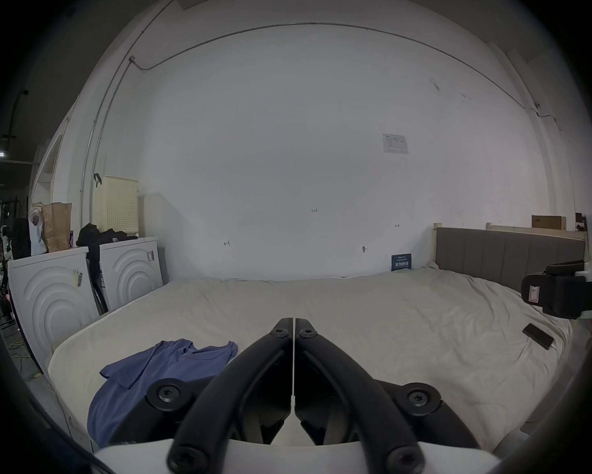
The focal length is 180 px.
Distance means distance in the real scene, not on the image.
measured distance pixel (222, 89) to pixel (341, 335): 193cm
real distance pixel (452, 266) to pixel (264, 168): 145cm
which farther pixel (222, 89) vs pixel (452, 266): pixel (222, 89)
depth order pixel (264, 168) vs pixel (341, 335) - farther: pixel (264, 168)
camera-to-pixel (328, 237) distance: 123cm
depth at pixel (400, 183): 118cm
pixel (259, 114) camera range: 119cm
